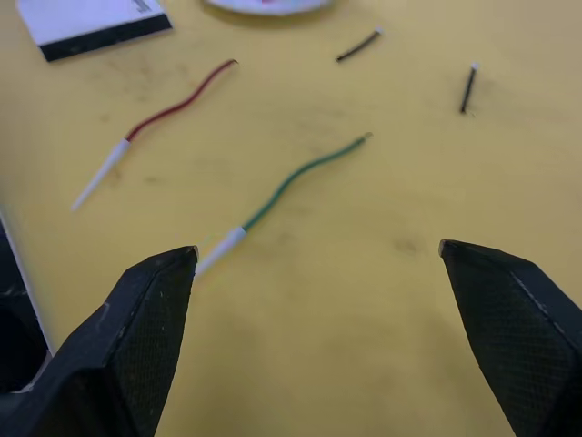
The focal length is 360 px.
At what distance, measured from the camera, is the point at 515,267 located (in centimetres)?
7.5

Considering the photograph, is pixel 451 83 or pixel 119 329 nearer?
pixel 119 329

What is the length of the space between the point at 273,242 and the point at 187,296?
66 millimetres

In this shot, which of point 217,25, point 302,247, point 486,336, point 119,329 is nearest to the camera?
point 119,329

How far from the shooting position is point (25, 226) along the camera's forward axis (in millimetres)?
158

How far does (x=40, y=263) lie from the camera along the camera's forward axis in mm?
149

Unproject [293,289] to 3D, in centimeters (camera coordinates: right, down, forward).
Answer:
(0.1, 3.1, 14.7)

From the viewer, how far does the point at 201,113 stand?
20.5 centimetres

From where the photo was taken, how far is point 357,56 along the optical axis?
24.8 cm

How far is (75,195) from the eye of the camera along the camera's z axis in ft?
0.55

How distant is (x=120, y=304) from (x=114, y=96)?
18.2cm

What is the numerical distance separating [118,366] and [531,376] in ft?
0.24

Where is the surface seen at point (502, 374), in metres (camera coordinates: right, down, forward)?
(0.045, 0.034, 0.074)

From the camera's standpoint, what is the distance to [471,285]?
88 mm

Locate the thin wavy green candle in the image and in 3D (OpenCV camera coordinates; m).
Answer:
[278, 193], at (-0.006, -0.011, 0.173)

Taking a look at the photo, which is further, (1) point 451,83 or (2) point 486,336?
(1) point 451,83

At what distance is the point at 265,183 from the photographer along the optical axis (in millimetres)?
178

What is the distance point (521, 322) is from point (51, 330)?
15.3 centimetres
